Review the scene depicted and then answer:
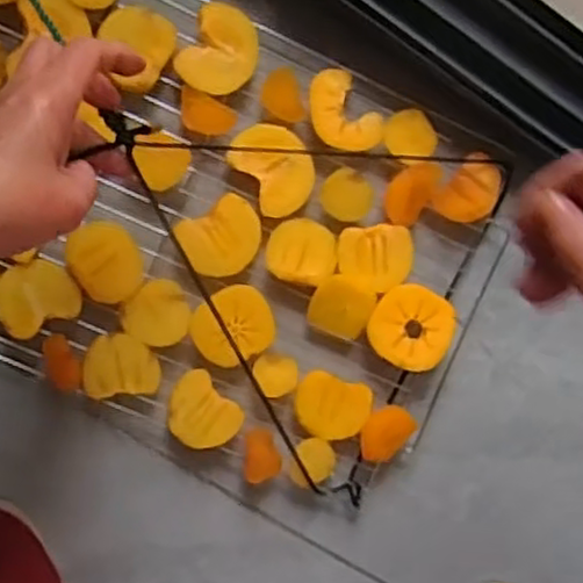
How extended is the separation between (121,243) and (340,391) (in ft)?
0.611

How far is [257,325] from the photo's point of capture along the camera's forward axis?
57.1 cm

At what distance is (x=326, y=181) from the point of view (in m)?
0.567

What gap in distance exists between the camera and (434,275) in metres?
0.601

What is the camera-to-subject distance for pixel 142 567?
608mm

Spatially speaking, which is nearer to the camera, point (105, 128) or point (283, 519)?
point (105, 128)

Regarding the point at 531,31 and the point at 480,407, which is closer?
the point at 531,31

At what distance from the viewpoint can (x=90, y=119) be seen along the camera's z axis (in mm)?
449

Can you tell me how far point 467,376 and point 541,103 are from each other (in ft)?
0.675

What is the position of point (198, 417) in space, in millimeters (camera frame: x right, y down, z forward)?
(-66, 89, 569)

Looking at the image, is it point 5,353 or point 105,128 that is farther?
point 5,353

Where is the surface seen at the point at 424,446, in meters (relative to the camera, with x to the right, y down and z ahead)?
(0.102, 0.119, 0.616)

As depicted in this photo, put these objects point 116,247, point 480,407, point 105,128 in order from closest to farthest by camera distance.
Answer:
point 105,128 < point 116,247 < point 480,407

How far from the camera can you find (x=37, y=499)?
0.592 metres

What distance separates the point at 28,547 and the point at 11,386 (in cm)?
11.4

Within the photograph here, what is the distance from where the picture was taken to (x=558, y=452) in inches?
24.96

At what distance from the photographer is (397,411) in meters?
0.585

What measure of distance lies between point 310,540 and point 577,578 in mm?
223

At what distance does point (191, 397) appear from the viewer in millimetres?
569

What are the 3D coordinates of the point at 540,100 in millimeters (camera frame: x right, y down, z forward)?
(177, -136, 574)

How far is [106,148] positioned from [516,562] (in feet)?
1.483

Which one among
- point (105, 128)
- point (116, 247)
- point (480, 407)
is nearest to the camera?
point (105, 128)

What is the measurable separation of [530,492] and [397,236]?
238 mm
